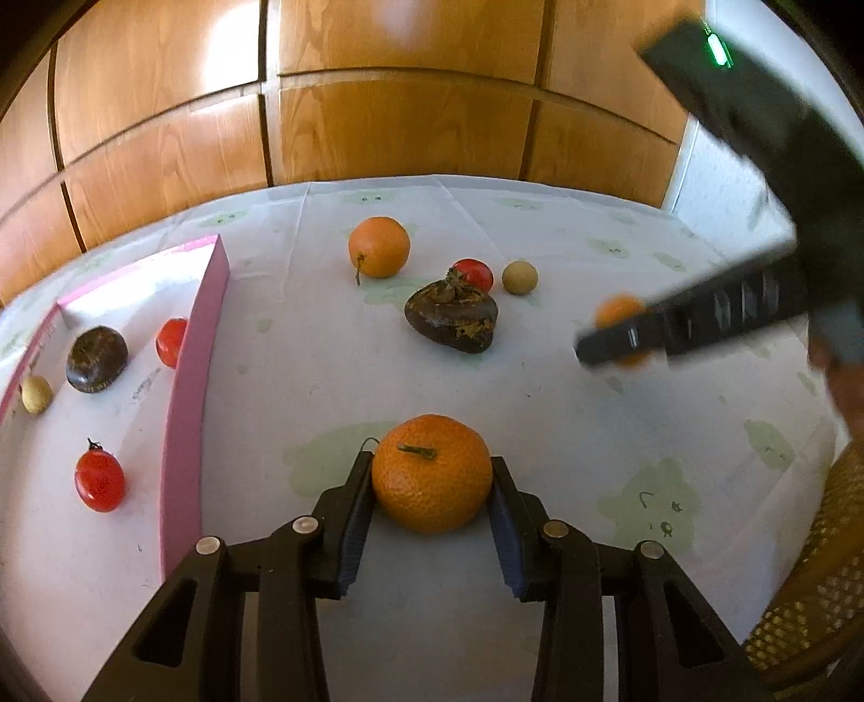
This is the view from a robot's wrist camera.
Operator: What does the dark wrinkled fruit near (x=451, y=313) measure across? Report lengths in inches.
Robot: Close to 1.8 inches.
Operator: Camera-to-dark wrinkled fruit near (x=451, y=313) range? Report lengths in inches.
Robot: About 6.3 inches.
